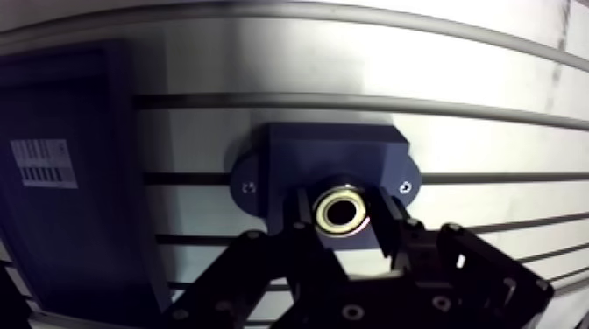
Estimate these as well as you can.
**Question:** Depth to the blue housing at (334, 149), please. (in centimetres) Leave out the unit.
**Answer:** 16.9

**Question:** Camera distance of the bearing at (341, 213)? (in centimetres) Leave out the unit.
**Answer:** 17.9

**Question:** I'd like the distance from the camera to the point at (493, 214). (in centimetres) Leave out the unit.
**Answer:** 23.3

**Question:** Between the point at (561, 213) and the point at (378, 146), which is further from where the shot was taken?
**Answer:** point at (561, 213)

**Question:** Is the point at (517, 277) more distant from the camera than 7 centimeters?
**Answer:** Yes

